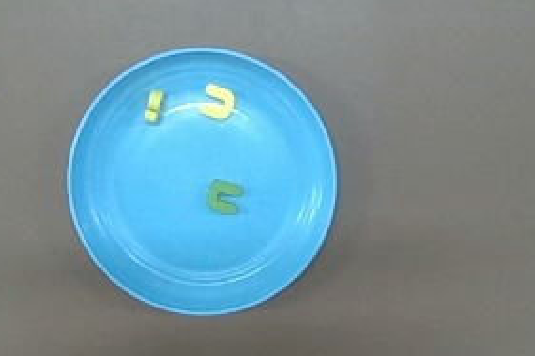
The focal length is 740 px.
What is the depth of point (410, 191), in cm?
56.4
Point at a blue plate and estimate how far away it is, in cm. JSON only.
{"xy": [202, 195], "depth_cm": 56.2}
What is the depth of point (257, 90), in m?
0.545
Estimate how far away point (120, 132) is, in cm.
55.5
